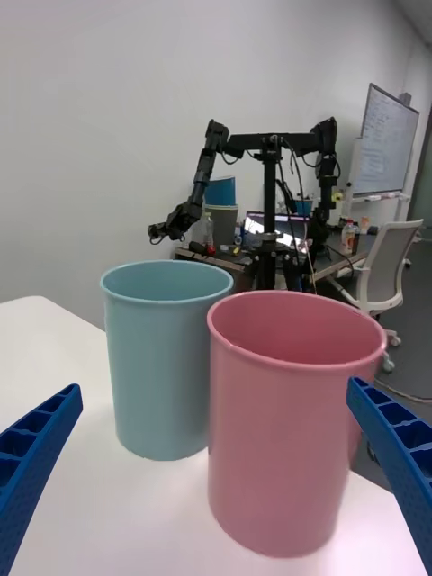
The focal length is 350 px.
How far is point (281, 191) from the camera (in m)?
2.60
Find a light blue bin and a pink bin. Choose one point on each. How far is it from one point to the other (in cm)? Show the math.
Light blue bin: pixel (162, 361), depth ≈ 39.4 cm
Pink bin: pixel (284, 423), depth ≈ 28.2 cm
Gap across the image ≈ 11.7 cm
Depth gap = 39.4 − 28.2 = 11.2 cm
Straight-line distance = √(gap across the image² + depth gap²) = √(11.7² + 11.2²) = 16.2 cm
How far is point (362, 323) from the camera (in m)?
0.35
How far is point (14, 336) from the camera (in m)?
0.74
